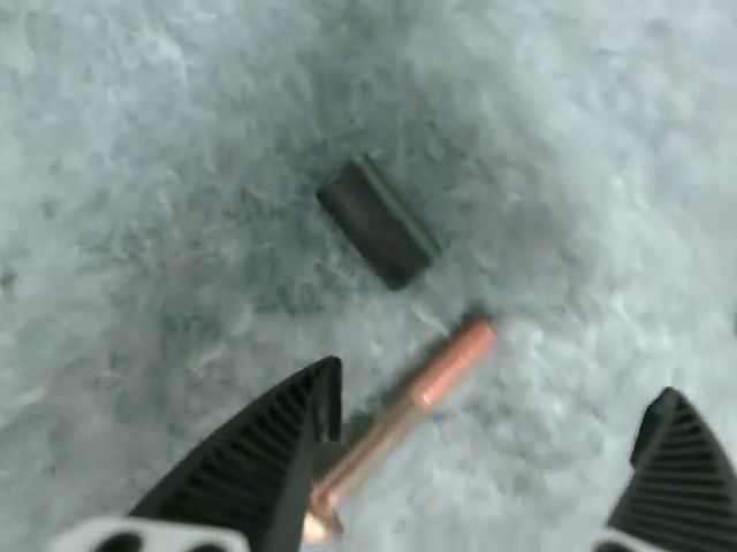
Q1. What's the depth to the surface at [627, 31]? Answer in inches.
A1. That's 6.3 in.

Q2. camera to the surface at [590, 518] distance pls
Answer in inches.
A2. Maybe 6.2 in.

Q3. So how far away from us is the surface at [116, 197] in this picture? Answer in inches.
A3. Maybe 5.4 in.

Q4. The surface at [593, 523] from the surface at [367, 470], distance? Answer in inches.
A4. Close to 2.8 in.

